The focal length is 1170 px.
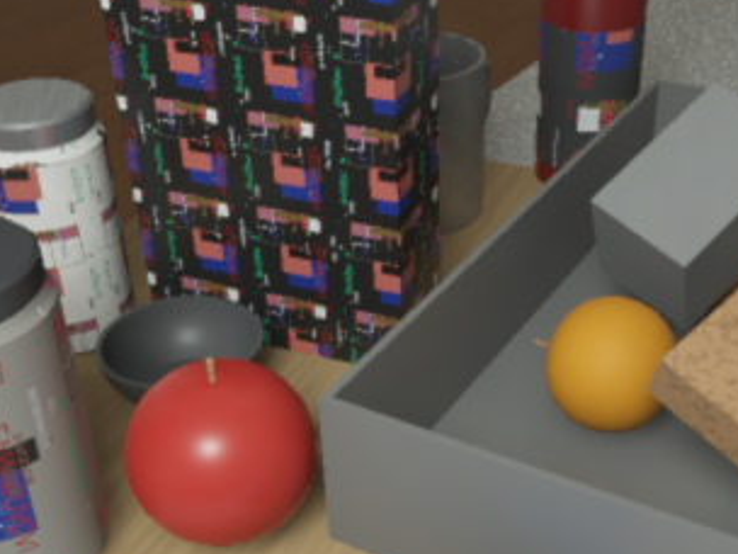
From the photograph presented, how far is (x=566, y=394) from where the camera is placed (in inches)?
20.72

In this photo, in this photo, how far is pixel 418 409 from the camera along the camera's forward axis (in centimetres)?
54.0

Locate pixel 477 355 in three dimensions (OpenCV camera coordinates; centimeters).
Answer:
(5.4, 4.0, 58.5)

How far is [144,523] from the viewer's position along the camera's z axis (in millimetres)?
515

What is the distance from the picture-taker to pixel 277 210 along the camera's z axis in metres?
0.58

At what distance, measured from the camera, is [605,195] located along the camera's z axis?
569 mm

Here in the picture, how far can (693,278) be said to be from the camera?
0.56 m

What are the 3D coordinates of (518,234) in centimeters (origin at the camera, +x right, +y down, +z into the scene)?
(7.6, -2.1, 59.1)

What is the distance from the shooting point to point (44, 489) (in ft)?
1.48

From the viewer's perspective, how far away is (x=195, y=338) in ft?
2.03

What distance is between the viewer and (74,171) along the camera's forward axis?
57.6cm
